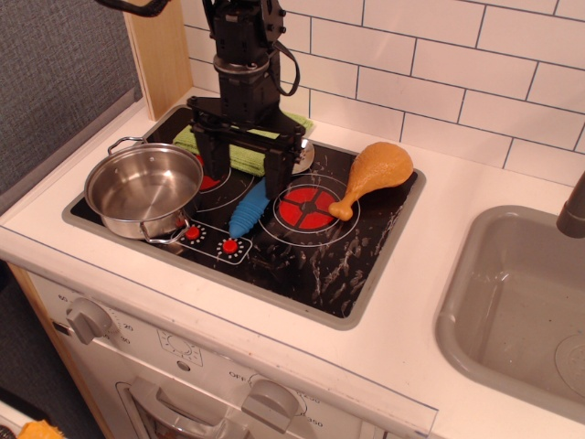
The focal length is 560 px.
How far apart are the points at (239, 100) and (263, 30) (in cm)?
5.5
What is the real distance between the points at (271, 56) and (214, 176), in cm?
11.7
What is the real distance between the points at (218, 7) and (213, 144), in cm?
10.9
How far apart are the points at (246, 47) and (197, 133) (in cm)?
9.1
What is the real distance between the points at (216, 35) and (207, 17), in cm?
1.6
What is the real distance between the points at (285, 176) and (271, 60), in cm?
9.4
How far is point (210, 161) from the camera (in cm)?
45.9
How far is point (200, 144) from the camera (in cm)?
44.9
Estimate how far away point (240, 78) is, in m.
0.396
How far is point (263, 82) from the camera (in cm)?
41.2
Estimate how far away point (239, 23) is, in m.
0.371
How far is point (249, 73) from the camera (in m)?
0.388
